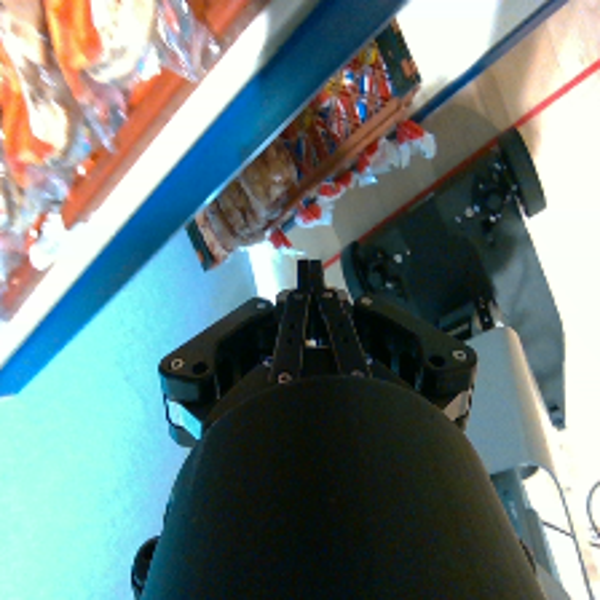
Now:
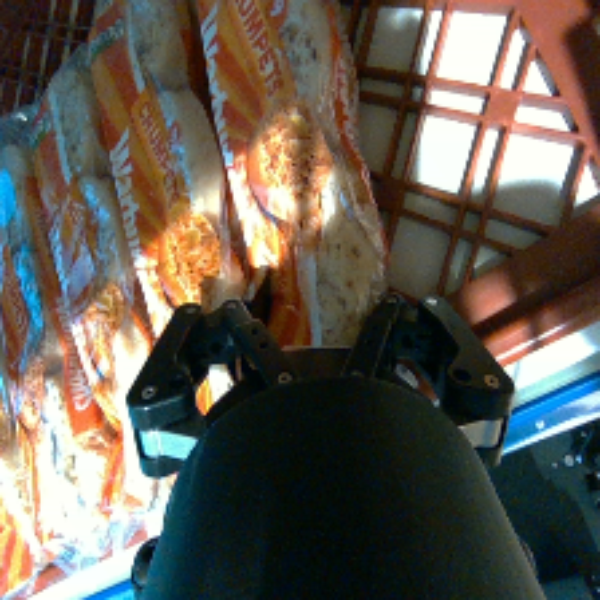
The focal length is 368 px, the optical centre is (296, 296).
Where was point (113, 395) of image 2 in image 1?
out of view
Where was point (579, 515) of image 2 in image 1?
[476, 256]
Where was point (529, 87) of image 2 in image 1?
out of view
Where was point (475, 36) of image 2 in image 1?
out of view
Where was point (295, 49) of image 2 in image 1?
out of view
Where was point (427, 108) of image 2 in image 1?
out of view
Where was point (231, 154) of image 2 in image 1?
out of view
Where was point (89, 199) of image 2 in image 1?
out of view
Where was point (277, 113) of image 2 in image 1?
out of view
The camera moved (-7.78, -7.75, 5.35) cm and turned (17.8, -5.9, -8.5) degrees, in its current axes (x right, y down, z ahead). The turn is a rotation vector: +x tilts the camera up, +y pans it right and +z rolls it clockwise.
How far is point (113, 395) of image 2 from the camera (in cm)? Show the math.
In image 1: out of view, so can't triangulate
Depth ≈ 20.4 cm
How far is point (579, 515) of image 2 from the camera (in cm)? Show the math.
In image 1: (476, 256)
Lens distortion: too large to triangulate
Depth ≈ 75.1 cm
